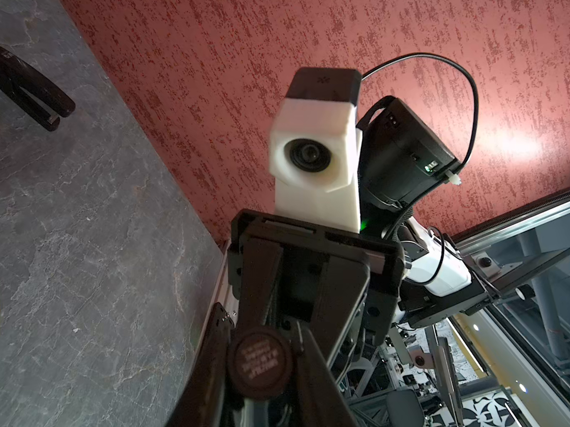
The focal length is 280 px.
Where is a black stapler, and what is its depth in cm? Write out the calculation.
Position in the image: (25, 89)
Edges: (12, 101), (38, 71)
Span in pixels = √((38 − 12)² + (101 − 71)²) = 40 px
Real span ≈ 5.1 cm
Depth = focal length × real span / span in pixels = 280 × 5.1 / 40 = 35.7 cm
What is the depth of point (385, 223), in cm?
24.1
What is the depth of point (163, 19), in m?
0.62
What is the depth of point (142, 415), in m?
0.35
